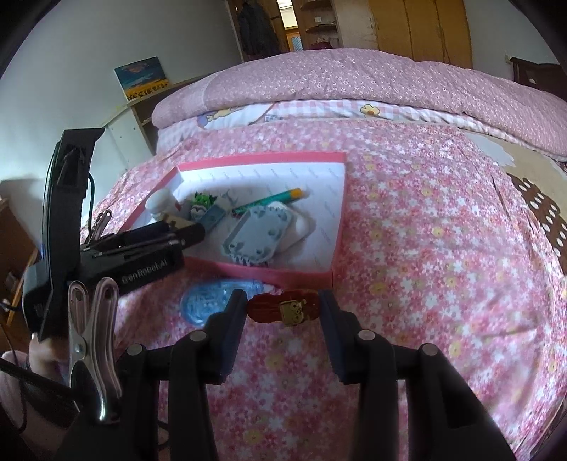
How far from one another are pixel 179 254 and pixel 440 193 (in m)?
0.277

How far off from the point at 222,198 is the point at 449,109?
0.587m

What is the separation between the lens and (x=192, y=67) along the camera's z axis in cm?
159.8

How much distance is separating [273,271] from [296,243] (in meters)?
0.054

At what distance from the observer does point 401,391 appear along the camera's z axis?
10.3 centimetres

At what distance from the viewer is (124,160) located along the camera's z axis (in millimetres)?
1179

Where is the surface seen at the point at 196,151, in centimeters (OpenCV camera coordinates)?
(-20.0, -19.8, 44.4)

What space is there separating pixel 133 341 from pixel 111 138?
1.603 metres

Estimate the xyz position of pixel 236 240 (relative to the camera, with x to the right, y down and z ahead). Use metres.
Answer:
(-0.039, 0.002, 0.179)

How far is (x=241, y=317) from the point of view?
0.101 m

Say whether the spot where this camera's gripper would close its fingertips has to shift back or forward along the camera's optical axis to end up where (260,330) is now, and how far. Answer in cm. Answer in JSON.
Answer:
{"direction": "forward", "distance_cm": 2.7}

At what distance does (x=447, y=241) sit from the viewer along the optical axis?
0.564 feet

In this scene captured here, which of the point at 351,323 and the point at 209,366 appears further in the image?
the point at 351,323

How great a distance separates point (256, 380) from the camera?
13.1 centimetres

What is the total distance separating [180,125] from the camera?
62.8 cm

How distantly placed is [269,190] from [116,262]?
20.3 centimetres

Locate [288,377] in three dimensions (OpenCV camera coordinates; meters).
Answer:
(0.003, 0.096, 0.129)

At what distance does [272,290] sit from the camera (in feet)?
0.574

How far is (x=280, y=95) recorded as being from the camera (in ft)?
1.610

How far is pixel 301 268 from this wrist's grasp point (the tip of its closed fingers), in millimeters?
60

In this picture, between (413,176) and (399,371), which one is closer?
(399,371)

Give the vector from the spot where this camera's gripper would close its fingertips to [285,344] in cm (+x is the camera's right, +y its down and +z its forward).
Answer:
(0.0, 4.1, 1.7)

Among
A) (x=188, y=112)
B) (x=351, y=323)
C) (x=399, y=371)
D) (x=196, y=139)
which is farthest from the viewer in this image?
(x=188, y=112)

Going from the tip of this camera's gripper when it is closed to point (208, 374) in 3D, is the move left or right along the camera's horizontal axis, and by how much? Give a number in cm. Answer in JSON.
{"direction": "left", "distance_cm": 2.7}

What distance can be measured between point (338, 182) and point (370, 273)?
128mm

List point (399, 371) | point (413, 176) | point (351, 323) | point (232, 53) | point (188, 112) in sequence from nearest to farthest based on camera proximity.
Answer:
point (399, 371) → point (351, 323) → point (413, 176) → point (188, 112) → point (232, 53)

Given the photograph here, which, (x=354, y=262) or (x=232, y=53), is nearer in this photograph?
(x=354, y=262)
